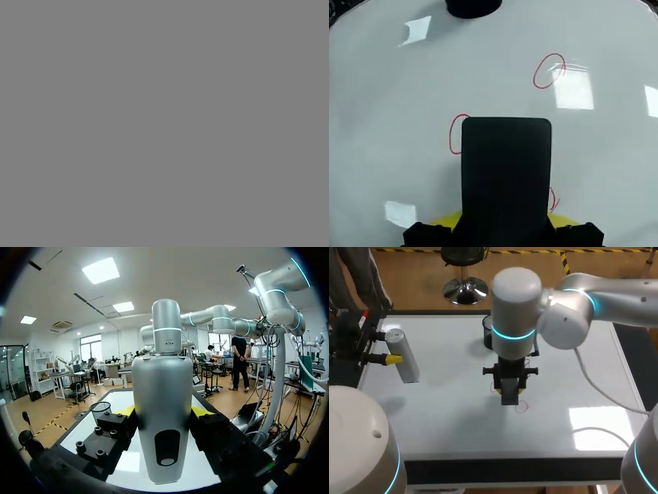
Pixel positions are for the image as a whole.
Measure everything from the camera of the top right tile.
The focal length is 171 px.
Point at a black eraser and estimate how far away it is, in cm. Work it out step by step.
Position in the image: (506, 173)
Edges: (461, 200), (547, 203)
Apparent size = √((547 - 461)² + (203 - 200)²) = 86 px
Real size ≈ 4.6 cm
Depth = focal length · real size / apparent size = 171 · 4.6 / 86 = 9.1 cm
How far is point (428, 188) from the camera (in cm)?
17.8
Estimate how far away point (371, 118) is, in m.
0.18
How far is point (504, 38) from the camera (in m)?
0.18
